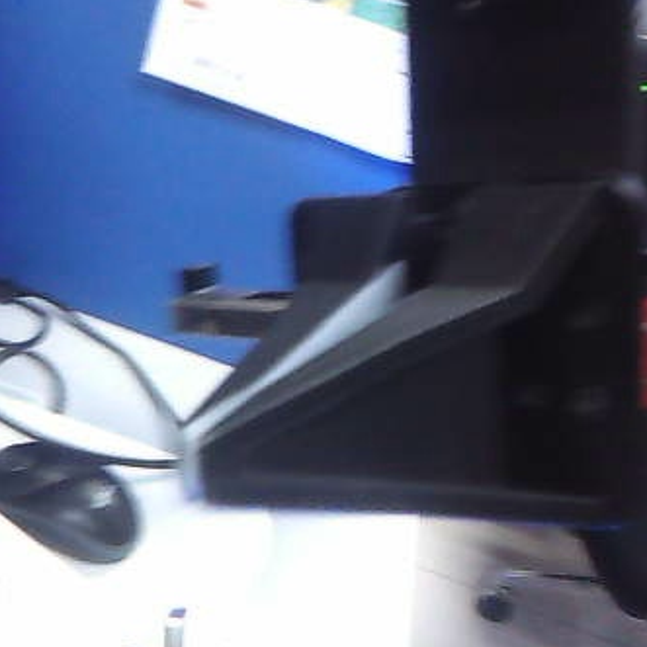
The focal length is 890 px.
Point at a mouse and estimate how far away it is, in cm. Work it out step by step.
Location: (57, 491)
Endpoints: (41, 543), (79, 449)
Size in the image = √((79 − 41)² + (543 − 449)²) = 101 px
True size ≈ 6.2 cm
Distance from the camera = focal length × true size ÷ size in the image = 890 × 6.2 ÷ 101 = 54.6 cm
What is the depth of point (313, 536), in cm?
67.4
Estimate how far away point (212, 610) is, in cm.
52.9
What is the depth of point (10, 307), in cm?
80.0
